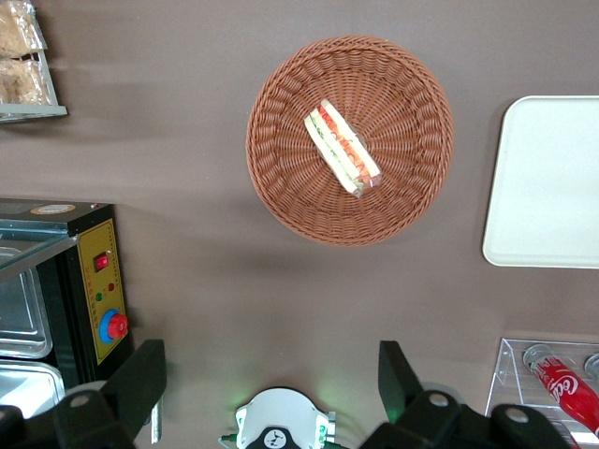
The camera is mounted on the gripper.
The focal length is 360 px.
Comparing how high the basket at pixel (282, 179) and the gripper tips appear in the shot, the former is higher.
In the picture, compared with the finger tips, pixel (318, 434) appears lower.
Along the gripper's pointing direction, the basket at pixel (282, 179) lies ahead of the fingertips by 43.2 centimetres.
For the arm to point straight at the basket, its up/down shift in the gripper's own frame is 6.2 centimetres up.
